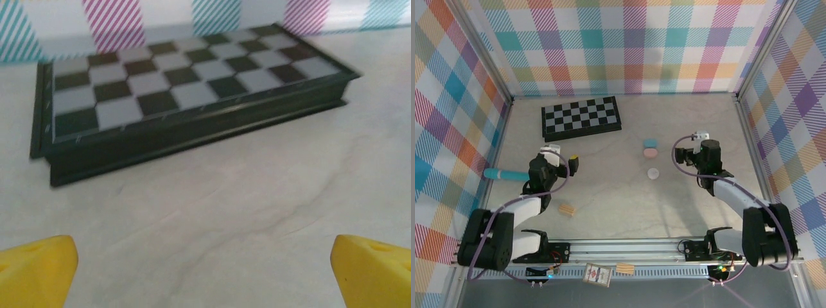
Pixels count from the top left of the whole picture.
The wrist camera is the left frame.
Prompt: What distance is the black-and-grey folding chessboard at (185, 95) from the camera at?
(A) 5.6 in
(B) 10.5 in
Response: B

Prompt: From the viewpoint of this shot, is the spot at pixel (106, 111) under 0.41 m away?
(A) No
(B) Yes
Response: B

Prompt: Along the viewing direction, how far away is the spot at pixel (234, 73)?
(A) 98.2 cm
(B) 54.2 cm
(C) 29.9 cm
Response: C

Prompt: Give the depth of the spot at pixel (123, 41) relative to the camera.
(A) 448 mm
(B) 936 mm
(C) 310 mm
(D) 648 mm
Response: A

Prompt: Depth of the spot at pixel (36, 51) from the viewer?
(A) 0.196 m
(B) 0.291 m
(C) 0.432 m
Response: C

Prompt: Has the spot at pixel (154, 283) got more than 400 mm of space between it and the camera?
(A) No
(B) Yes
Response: A

